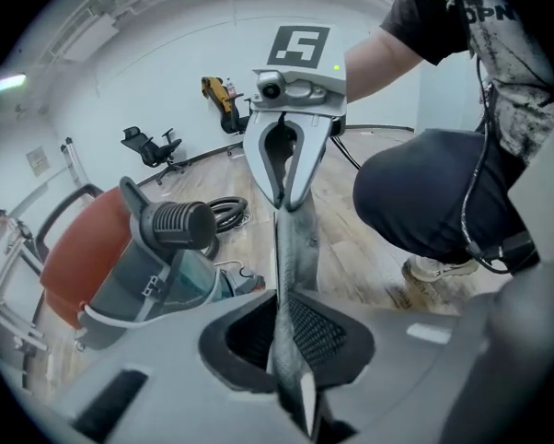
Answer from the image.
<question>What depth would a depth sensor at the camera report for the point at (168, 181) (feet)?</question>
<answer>6 feet.</answer>
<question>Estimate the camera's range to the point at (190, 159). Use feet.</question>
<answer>7 feet.</answer>
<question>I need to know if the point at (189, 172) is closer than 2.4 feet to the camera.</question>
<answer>No.</answer>
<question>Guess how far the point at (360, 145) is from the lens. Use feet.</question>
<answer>5 feet.</answer>
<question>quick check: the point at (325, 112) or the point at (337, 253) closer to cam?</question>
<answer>The point at (325, 112).</answer>
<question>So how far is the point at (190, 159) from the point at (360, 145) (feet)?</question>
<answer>9 feet.</answer>
